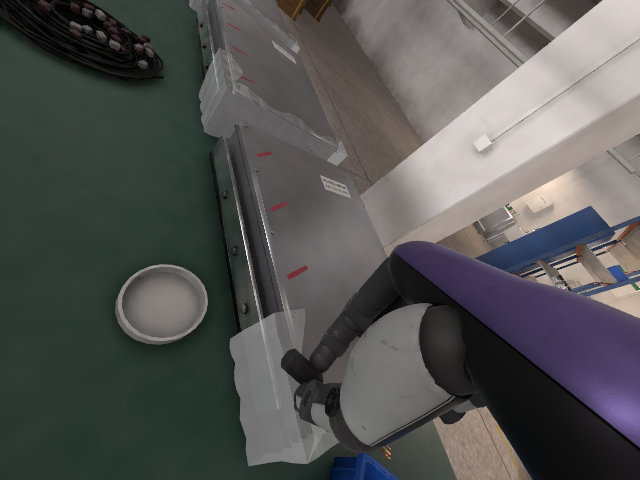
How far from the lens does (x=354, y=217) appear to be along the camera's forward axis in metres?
0.636

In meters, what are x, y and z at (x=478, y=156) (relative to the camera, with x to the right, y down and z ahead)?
(1.126, -0.593, 1.809)

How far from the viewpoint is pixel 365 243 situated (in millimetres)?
605

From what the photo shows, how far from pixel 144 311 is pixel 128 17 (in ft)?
2.531

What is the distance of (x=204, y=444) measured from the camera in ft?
1.062

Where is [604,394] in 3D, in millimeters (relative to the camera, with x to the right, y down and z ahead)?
(69, 37, 61)

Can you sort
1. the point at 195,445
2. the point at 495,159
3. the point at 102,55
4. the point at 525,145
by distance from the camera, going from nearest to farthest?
the point at 195,445
the point at 102,55
the point at 525,145
the point at 495,159

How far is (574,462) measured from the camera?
6.3cm

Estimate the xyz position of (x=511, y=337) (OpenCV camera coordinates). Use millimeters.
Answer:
(64, 33, 85)

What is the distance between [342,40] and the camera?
8.861 metres

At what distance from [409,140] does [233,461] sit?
27.335 feet

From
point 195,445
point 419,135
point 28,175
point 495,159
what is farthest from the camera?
point 419,135

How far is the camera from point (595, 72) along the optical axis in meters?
1.434

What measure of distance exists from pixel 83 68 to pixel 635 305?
29.487ft

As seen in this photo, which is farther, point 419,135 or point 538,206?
point 419,135

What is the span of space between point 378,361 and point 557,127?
210.6 centimetres

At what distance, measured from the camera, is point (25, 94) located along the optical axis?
39.3 cm

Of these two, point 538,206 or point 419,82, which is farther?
point 419,82

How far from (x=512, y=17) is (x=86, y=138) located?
11679mm

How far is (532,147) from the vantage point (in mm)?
1597

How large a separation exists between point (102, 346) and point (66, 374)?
38 millimetres

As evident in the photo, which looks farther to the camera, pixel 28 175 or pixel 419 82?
pixel 419 82

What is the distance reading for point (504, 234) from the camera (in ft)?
23.896
